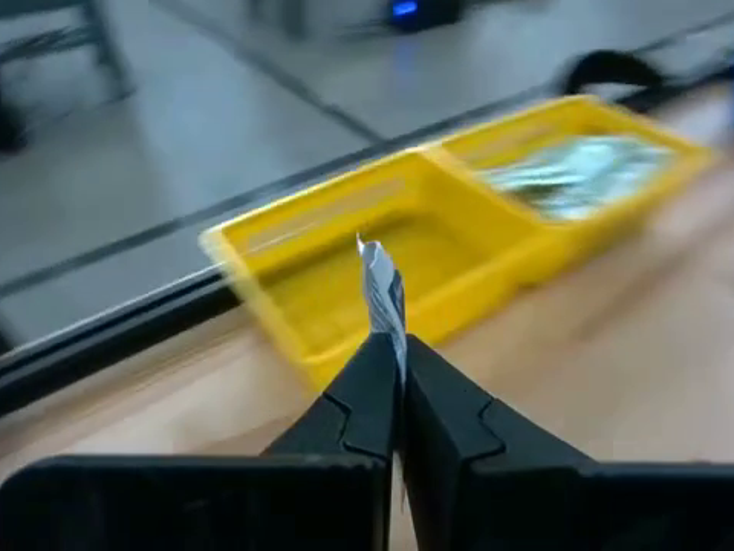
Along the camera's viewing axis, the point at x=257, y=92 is 103.8 inches out.
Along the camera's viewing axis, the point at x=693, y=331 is 11.5 inches out.
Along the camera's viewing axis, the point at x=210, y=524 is 1.4 inches out.
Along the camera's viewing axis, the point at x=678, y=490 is 1.4 inches out.
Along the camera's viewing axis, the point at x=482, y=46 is 125.2 inches out.
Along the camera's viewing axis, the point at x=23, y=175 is 78.9 inches out.
